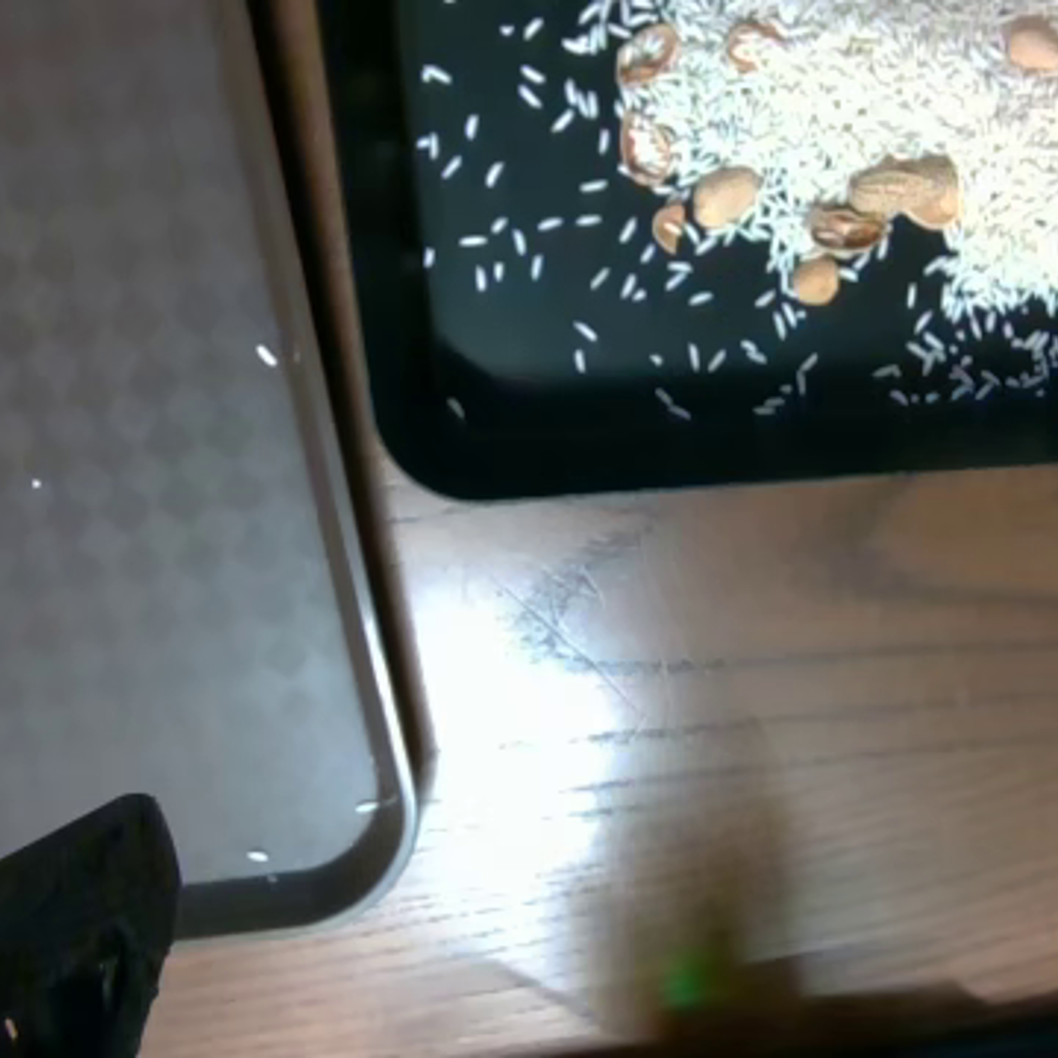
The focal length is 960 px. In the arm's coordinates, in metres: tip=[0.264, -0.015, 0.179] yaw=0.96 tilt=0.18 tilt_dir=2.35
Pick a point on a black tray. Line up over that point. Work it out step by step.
Black tray: pixel (553, 430)
Where the gripper would land: (608, 511)
Offset right in the picture ≈ -0.016 m
Offset up in the picture ≈ 0.016 m
Picture right, in the arm's axes = (cos(yaw), sin(yaw)) = (cos(0.96), sin(0.96)) = (0.574, 0.819)
Picture up, in the arm's axes = (-sin(yaw), cos(yaw)) = (-0.819, 0.574)
Move = offset right · picture right + offset up · picture up = -0.016 · (0.574, 0.819) + 0.016 · (-0.819, 0.574) = (-0.022, -0.004) m
New position = tip + move = (0.264, -0.015) + (-0.022, -0.004) = (0.242, -0.019) m
Length of the move = √((-0.022)² + (-0.004)²) = 0.022 m
Lined up already (within 0.02 m)? 0.022 ≥ 0.02, so no
